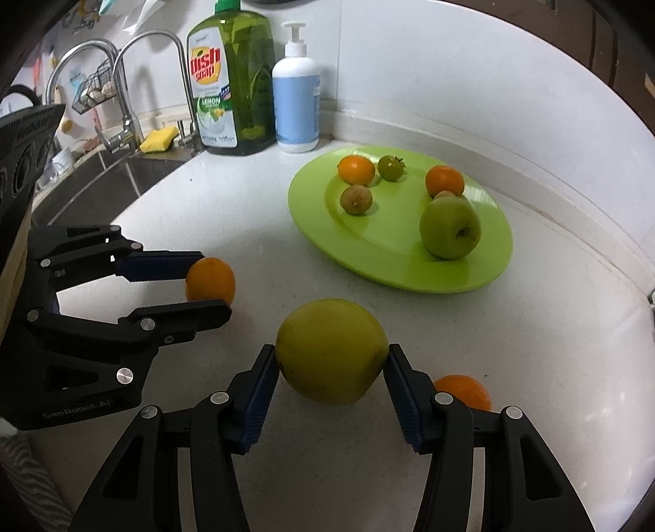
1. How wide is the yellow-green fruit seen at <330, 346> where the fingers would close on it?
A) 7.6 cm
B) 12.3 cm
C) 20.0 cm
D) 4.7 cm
D
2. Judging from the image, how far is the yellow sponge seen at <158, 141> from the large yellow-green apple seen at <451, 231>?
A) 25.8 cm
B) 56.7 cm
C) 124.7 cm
B
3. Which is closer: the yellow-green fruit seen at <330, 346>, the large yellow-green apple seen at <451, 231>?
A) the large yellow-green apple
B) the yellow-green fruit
B
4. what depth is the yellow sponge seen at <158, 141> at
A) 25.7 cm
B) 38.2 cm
B
